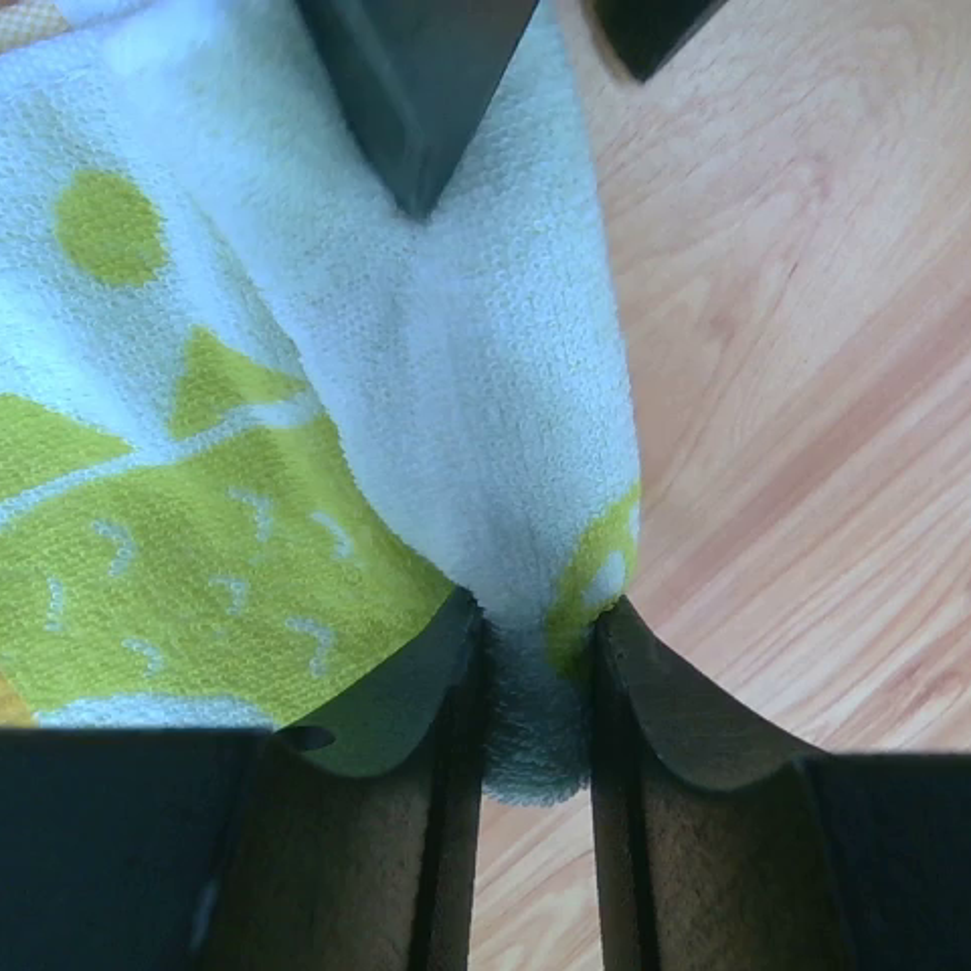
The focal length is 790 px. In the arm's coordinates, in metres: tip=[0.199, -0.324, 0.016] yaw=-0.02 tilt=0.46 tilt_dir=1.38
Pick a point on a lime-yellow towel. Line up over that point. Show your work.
Lime-yellow towel: at (187, 466)
Where the gripper would land: (539, 599)
Error right in the image: about -0.058 m
Error up in the image: about 0.031 m
Image right, in the arm's axes = (cos(yaw), sin(yaw)) = (cos(-0.02), sin(-0.02)) = (1.000, -0.020)
Image up, in the arm's axes = (-sin(yaw), cos(yaw)) = (0.020, 1.000)
Move = error right * image right + error up * image up = -0.058 * (1.000, -0.020) + 0.031 * (0.020, 1.000) = (-0.057, 0.032) m
Target = tip + move = (0.199, -0.324) + (-0.057, 0.032) = (0.142, -0.292) m
Length of the move = sqrt((-0.057)^2 + 0.032^2) = 0.065 m
Lined up before moving (within 0.02 m)? 0.065 >= 0.02, so no
